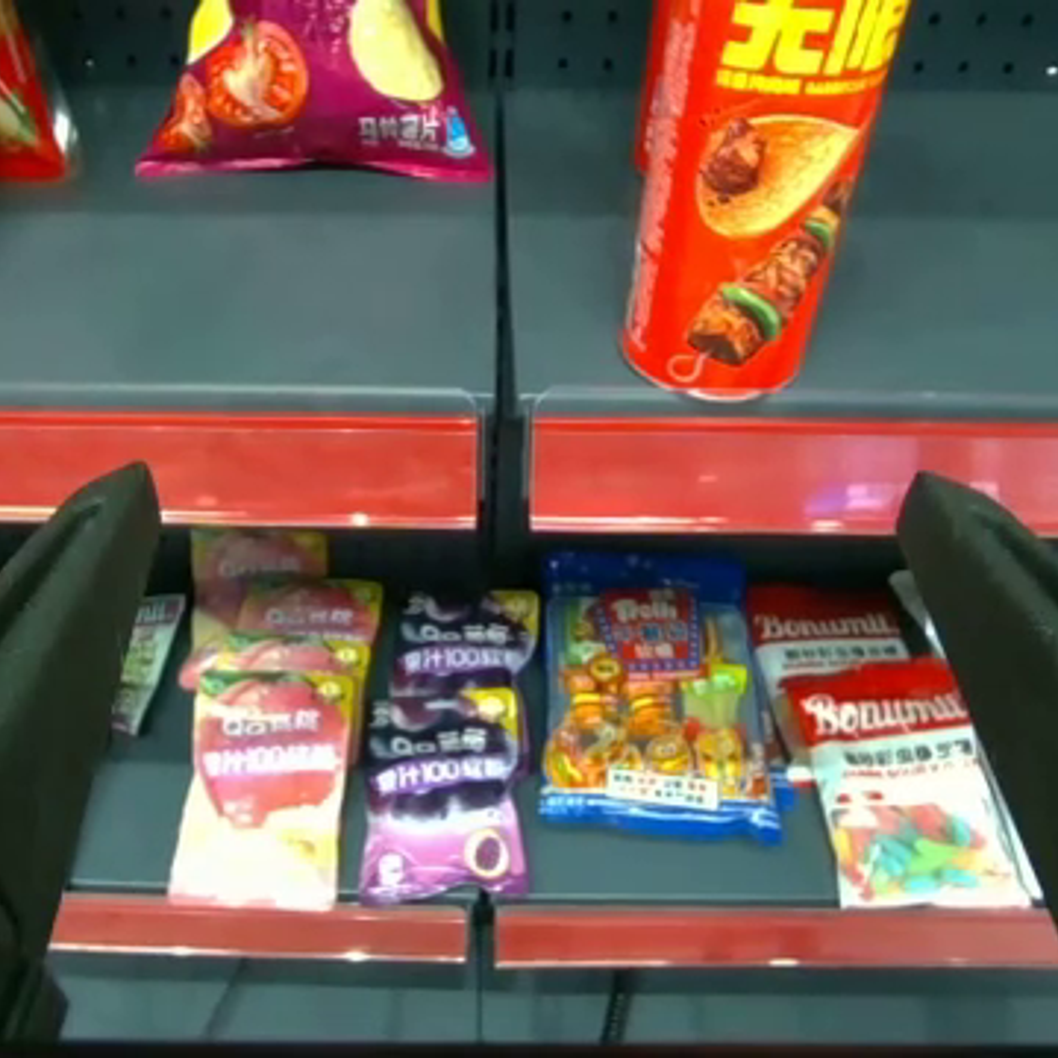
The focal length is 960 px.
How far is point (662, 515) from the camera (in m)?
0.328
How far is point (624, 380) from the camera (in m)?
0.332
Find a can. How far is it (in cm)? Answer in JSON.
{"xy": [774, 74], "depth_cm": 25.7}
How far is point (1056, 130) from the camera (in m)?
0.487
